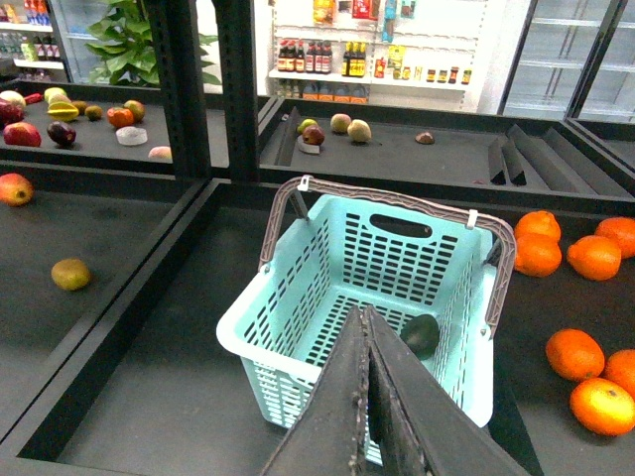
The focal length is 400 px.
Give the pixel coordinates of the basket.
x=397, y=249

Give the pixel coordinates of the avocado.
x=422, y=334

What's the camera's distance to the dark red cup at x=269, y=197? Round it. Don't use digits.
not in view

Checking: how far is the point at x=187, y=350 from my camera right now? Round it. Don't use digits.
twenty-five inches

